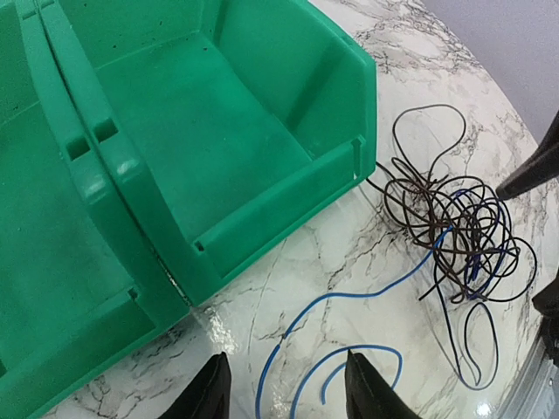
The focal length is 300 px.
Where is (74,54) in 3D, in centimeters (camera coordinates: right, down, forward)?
(-7.5, -5.7, 7.6)

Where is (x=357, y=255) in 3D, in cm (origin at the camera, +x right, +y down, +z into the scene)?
(4.4, 2.4, 17.6)

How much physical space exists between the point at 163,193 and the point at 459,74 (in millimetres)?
371

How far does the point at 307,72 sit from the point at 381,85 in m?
0.125

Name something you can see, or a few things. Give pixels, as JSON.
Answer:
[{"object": "blue cable", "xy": [324, 297]}]

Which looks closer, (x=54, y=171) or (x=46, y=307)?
(x=46, y=307)

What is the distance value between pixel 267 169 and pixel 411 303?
0.417ft

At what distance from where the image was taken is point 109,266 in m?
0.129

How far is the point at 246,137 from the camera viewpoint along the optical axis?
0.574 feet

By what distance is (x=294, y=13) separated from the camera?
0.414 feet

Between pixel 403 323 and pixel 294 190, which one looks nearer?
pixel 294 190

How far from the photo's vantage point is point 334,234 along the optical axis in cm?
17.5

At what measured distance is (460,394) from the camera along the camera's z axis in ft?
0.548

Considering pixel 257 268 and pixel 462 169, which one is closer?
pixel 257 268

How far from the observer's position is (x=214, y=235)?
4.25 inches

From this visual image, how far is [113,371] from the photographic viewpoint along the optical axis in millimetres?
116

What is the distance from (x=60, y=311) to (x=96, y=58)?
6.20 inches

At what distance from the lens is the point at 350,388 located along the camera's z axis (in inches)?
3.31
